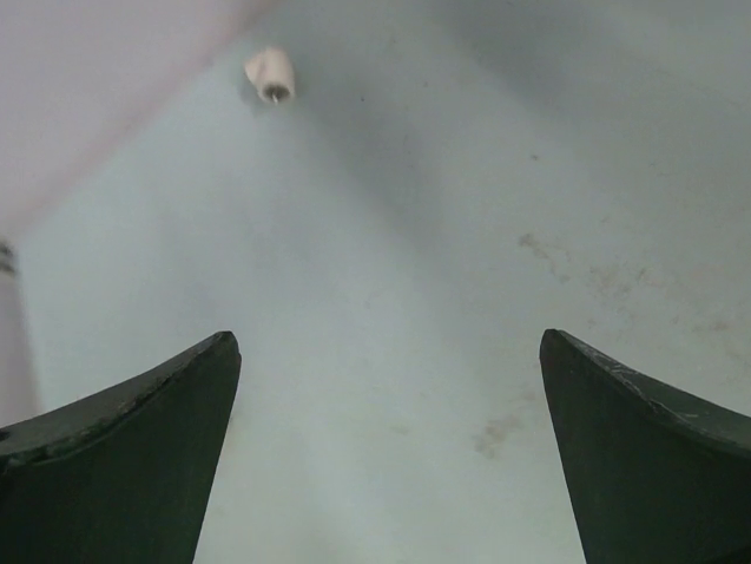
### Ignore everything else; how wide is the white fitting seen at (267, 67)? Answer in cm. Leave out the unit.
4.3

